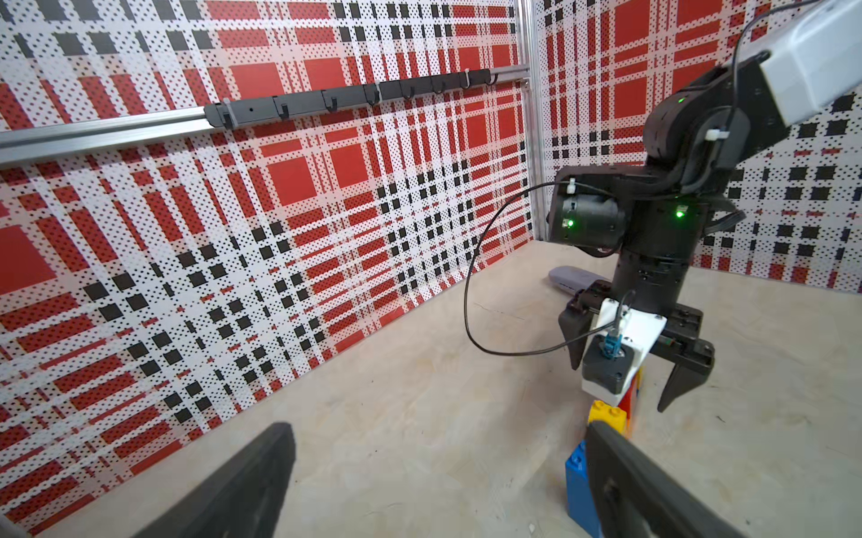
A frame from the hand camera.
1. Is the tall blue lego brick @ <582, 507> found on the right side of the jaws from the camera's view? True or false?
True
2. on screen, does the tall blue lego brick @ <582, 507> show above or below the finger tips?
In the image, the tall blue lego brick @ <582, 507> is below the finger tips.
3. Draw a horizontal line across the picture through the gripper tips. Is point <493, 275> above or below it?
In the picture, point <493, 275> is above the gripper tips.
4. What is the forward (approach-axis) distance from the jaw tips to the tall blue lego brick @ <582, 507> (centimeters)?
Counting only the direction the gripper points, the tall blue lego brick @ <582, 507> is ahead of the jaw tips by 9.6 cm.
